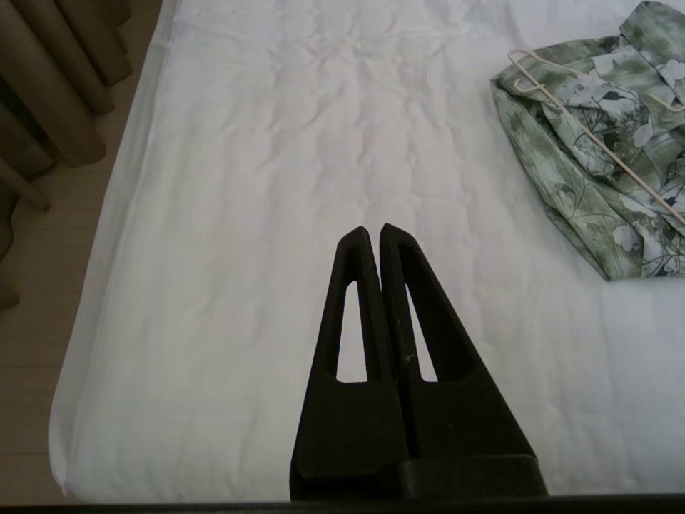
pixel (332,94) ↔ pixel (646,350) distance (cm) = 53
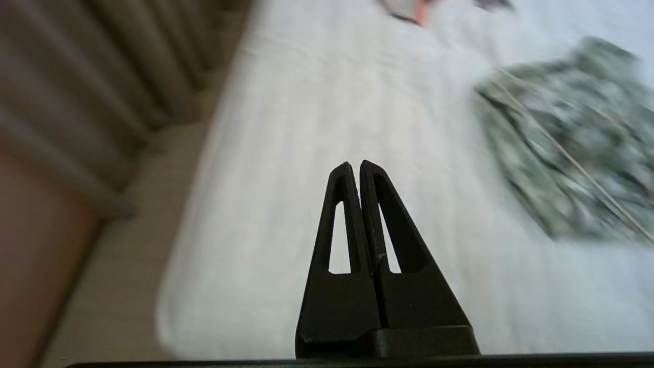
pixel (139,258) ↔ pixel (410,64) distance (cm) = 119
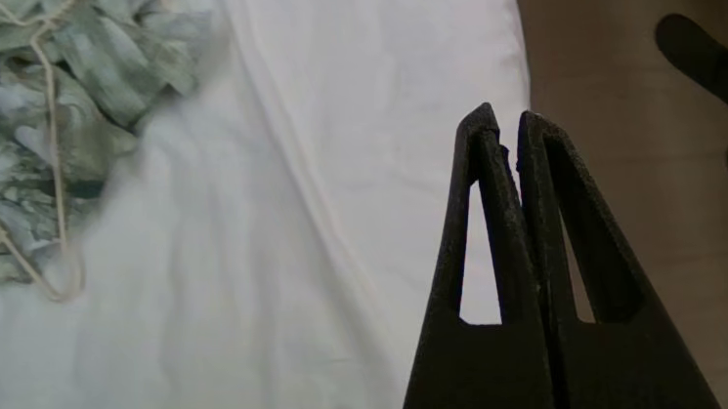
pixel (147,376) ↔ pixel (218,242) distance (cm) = 11
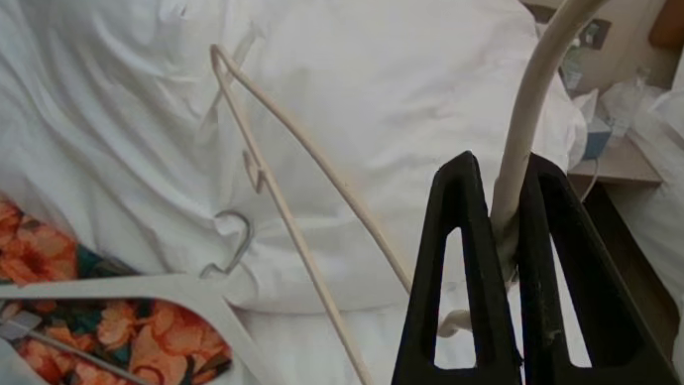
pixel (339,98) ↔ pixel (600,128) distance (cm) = 102
